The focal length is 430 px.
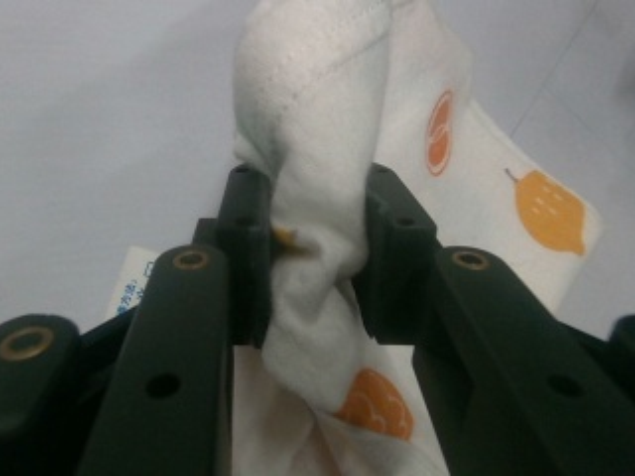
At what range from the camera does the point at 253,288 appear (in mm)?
85

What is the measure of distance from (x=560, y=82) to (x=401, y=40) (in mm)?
127

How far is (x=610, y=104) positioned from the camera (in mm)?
233

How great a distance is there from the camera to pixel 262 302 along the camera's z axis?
0.09 meters

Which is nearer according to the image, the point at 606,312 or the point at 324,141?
the point at 324,141

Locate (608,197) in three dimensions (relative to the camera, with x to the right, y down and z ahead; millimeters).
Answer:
(131, -18, 207)

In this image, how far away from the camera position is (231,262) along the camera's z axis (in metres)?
0.08

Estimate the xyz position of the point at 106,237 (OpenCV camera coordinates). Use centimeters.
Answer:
(-5.8, 0.0, 11.3)

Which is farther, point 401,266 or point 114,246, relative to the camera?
point 114,246

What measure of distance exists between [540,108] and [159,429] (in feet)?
0.71

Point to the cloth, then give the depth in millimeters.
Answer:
(324,199), 91 millimeters

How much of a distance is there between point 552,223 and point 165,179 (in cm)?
13.5

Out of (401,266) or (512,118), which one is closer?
(401,266)

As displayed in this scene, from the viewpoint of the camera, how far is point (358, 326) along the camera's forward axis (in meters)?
0.10

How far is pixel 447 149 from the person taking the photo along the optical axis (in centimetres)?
15.4

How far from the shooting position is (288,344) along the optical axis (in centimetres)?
8.7

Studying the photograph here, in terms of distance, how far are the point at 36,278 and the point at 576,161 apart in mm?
219

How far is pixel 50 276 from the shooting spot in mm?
104
